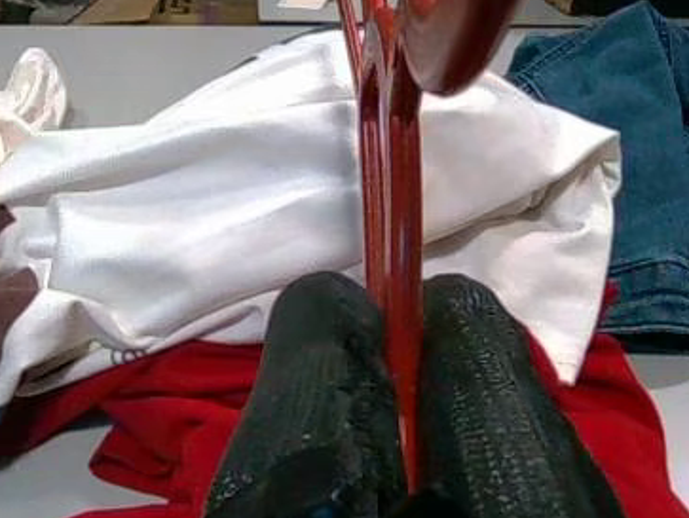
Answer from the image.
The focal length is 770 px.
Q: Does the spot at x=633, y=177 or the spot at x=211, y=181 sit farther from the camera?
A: spot at x=633, y=177
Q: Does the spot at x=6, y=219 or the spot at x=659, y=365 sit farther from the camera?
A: spot at x=659, y=365
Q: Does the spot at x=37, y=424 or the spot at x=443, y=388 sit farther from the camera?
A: spot at x=37, y=424
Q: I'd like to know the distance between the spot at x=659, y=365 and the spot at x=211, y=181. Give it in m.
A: 0.202
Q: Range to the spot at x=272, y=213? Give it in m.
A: 0.241
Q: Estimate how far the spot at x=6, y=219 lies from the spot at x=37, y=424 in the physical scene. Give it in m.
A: 0.070
